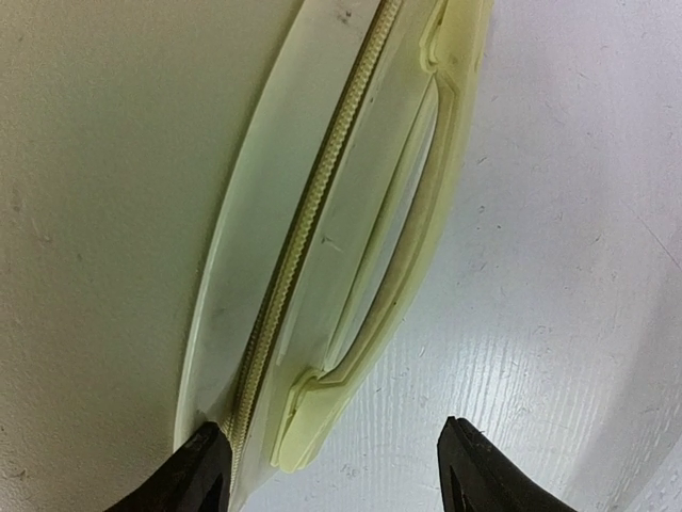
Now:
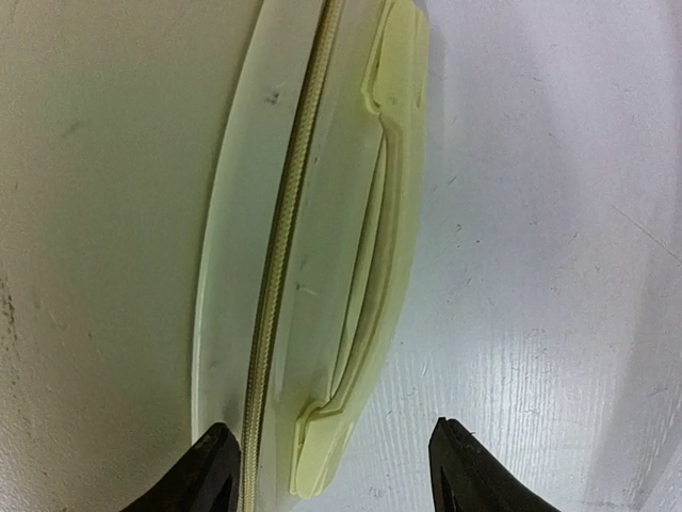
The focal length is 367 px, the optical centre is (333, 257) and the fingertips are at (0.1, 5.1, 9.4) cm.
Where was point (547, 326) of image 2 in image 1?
[554, 326]
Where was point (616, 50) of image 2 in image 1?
[664, 66]
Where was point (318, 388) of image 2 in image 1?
[316, 355]
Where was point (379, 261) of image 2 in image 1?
[413, 227]
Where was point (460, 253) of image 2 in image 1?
[479, 236]
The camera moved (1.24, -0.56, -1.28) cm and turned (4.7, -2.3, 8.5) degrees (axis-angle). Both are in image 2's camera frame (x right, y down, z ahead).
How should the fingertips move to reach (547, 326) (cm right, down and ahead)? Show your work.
Same point in image 1: (554, 326)
Lens distortion: too large to triangulate
Depth by eye ≈ 16.7 cm
Right of the camera ≈ 11.1 cm
Down from the camera ≈ 3.6 cm
Offset = (right, down, depth) - fingertips = (11.1, 3.6, 16.7) - (0.1, 5.1, 9.4) = (11.0, -1.5, 7.3) cm
Between the fingers? no
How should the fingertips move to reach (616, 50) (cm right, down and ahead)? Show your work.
Same point in image 1: (664, 66)
Lens distortion: too large to triangulate
Depth by eye ≈ 13.4 cm
Right of the camera ≈ 15.2 cm
Down from the camera ≈ -11.1 cm
Offset = (right, down, depth) - fingertips = (15.2, -11.1, 13.4) - (0.1, 5.1, 9.4) = (15.1, -16.2, 4.0) cm
Between the fingers? no
